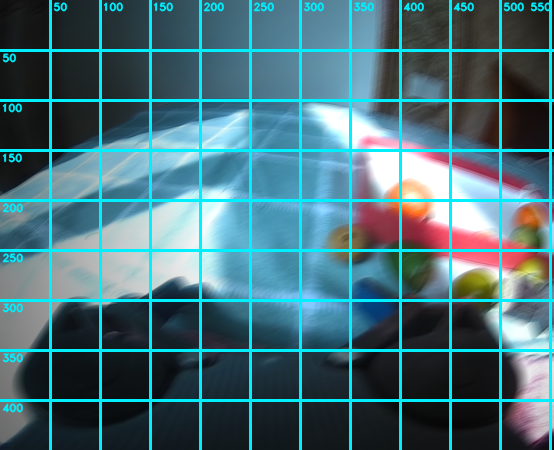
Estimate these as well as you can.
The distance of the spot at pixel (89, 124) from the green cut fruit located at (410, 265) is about 114.3 centimeters.
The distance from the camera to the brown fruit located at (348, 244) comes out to 16.5 centimeters.
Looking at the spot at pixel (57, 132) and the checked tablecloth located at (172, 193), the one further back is the spot at pixel (57, 132).
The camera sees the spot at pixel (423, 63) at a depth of 66.8 centimeters.
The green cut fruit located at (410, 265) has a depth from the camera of 14.7 centimeters.
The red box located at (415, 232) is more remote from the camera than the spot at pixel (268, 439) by 13.8 centimeters.
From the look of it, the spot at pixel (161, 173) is 28.9 centimeters from the camera.
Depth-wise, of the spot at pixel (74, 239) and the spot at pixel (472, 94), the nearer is the spot at pixel (74, 239).
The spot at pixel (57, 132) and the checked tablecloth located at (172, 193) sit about 99.4 centimeters from each other.
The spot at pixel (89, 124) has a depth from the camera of 81.3 centimeters.
